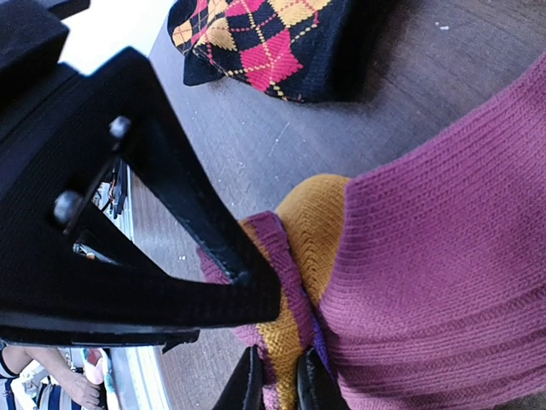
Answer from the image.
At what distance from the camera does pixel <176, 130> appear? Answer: 64 millimeters
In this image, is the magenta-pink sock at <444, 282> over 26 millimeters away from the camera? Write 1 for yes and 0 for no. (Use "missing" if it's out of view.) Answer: 1
